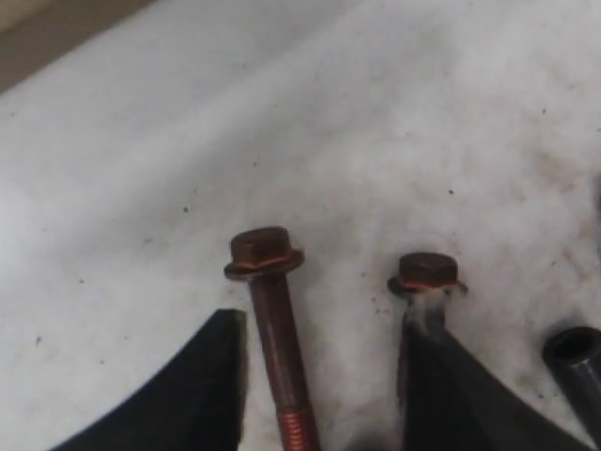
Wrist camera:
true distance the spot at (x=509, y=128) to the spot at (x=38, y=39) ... 12.2 centimetres
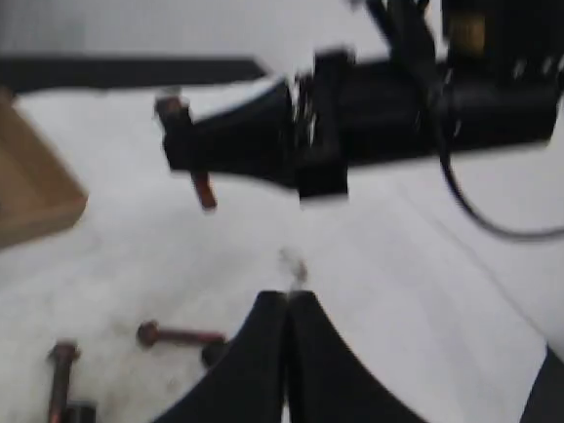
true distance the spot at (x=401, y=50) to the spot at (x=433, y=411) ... 38.9 centimetres
